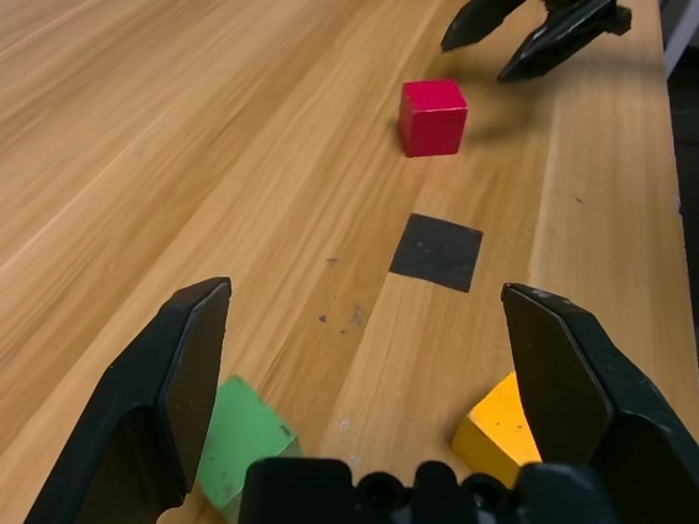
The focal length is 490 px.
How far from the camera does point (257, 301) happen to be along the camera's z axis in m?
0.277

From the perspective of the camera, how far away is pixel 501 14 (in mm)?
380

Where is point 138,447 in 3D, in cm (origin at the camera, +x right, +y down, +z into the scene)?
(-3.4, 3.0, 7.5)

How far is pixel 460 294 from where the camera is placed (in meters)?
0.285

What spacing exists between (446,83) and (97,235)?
0.267 m

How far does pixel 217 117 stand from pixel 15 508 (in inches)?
12.01

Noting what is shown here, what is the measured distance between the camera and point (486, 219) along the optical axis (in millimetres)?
329

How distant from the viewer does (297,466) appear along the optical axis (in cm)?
6.1

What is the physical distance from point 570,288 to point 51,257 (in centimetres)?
31.8

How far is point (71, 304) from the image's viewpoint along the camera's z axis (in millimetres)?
272

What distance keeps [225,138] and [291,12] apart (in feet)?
0.808

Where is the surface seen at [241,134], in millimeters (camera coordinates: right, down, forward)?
(-86, -101, 387)

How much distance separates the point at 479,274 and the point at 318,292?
0.321ft

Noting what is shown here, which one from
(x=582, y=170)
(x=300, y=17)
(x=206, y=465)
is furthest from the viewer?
(x=300, y=17)

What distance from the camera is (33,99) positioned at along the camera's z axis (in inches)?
16.40

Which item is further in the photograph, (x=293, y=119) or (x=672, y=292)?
(x=293, y=119)

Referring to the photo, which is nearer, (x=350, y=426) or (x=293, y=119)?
(x=350, y=426)

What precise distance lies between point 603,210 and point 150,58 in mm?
424

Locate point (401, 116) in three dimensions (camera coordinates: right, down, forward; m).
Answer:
(0.040, -0.113, 0.380)

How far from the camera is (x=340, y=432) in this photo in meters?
0.228

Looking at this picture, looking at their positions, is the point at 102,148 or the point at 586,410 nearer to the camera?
the point at 586,410

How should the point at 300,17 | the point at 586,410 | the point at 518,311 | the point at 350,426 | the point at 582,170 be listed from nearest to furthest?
the point at 586,410
the point at 518,311
the point at 350,426
the point at 582,170
the point at 300,17

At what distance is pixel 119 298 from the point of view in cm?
27.6
